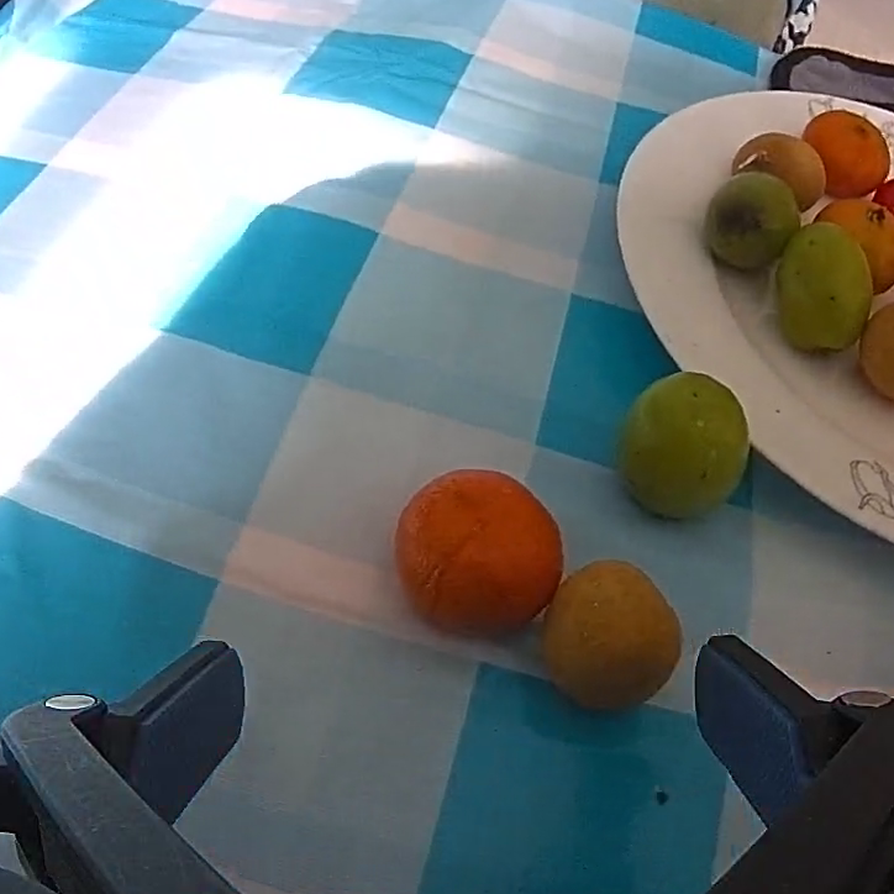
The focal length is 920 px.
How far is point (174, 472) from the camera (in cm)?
19.8
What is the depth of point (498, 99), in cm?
30.9
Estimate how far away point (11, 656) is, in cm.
16.7
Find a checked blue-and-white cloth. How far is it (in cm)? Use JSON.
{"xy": [251, 271], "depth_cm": 23.8}
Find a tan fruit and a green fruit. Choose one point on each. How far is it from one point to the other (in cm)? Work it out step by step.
Tan fruit: at (609, 635), depth ≈ 16.6 cm
Green fruit: at (683, 442), depth ≈ 19.5 cm
Difference in the image plane ≈ 4.0 cm
Depth difference = 19.5 - 16.6 = 2.9 cm
Distance = √(difference in the image plane² + depth difference²) = √(4.0² + 2.9²) = 4.9 cm
